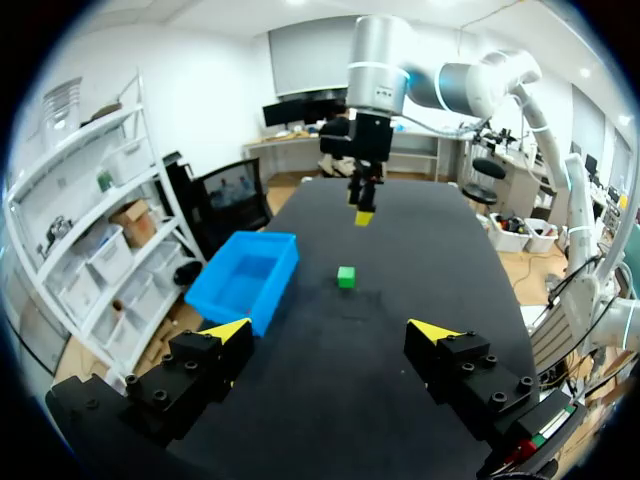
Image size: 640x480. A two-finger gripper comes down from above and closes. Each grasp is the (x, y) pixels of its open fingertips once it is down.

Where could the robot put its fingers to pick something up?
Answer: [[334, 280], [359, 280]]

